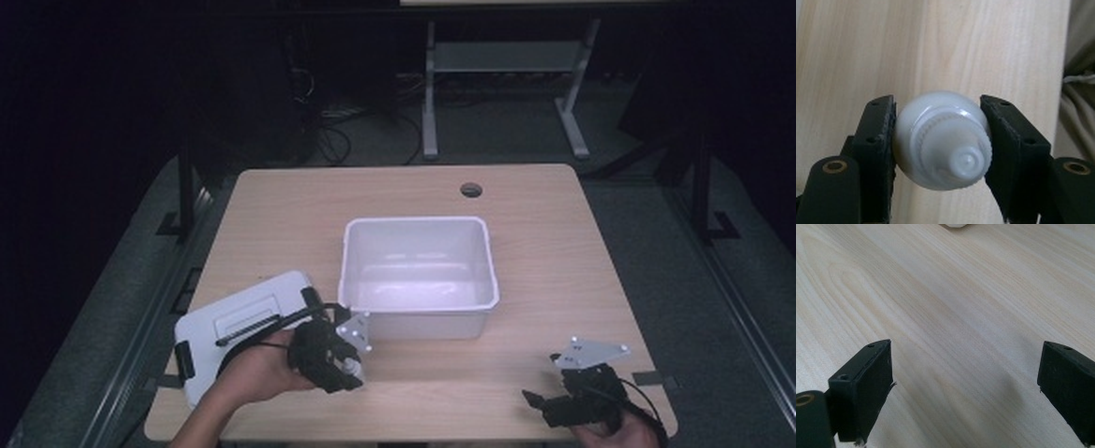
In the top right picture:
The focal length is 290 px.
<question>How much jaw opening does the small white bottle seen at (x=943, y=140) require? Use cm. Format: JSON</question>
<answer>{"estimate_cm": 2.9}</answer>
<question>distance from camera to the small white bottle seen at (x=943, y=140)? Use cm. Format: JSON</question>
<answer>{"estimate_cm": 7.9}</answer>
